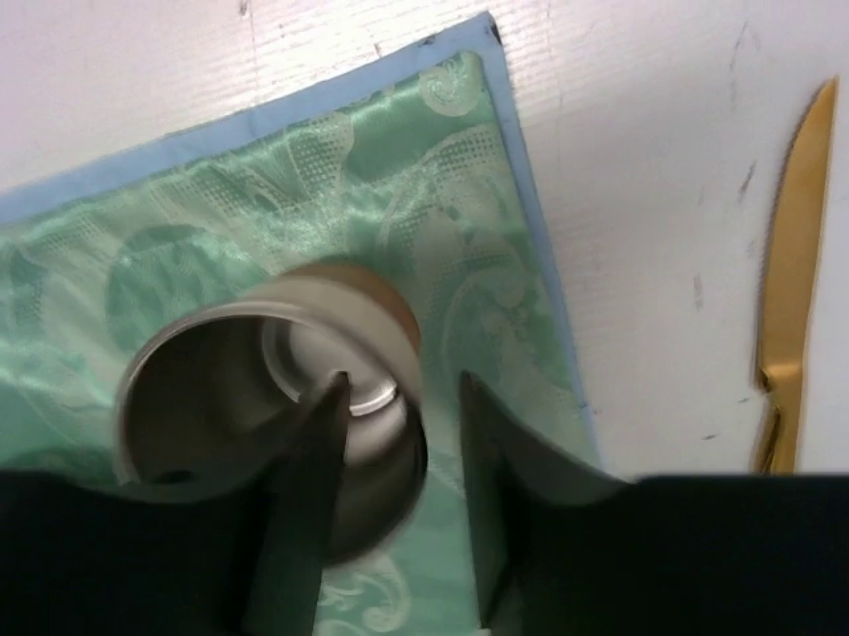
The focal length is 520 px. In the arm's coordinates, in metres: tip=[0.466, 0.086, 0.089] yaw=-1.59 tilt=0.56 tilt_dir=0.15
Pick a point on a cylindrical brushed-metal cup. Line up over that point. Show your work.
Cylindrical brushed-metal cup: at (234, 363)
Spot straight below the gripper: (427, 309)
Offset right in the picture ~ -0.063 m
Offset up in the picture ~ -0.008 m
Picture right, in the arm's axes = (cos(yaw), sin(yaw)) = (cos(-1.59), sin(-1.59)) = (-0.019, -1.000)
Picture up, in the arm's axes = (-sin(yaw), cos(yaw)) = (1.000, -0.019)
Move = offset right * picture right + offset up * picture up = -0.063 * (-0.019, -1.000) + (-0.008) * (1.000, -0.019) = (-0.007, 0.063) m
Goal = tip + move = (0.466, 0.086) + (-0.007, 0.063) = (0.459, 0.149) m
Distance to move = sqrt((-0.007)**2 + 0.063**2) = 0.063 m
Already lined up (within 0.02 m)? 0.063 >= 0.02, so no
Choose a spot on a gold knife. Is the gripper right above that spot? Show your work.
Gold knife: at (793, 251)
Spot straight below the gripper: (427, 309)
Offset right in the picture ~ 0.140 m
Offset up in the picture ~ 0.028 m
Picture right, in the arm's axes = (cos(yaw), sin(yaw)) = (cos(-1.59), sin(-1.59)) = (-0.019, -1.000)
Picture up, in the arm's axes = (-sin(yaw), cos(yaw)) = (1.000, -0.019)
Move = offset right * picture right + offset up * picture up = 0.140 * (-0.019, -1.000) + 0.028 * (1.000, -0.019) = (0.025, -0.141) m
Goal = tip + move = (0.466, 0.086) + (0.025, -0.141) = (0.491, -0.055) m
Distance to move = sqrt(0.025**2 + (-0.141)**2) = 0.143 m
Lined up (within 0.02 m)? 0.143 >= 0.02, so no
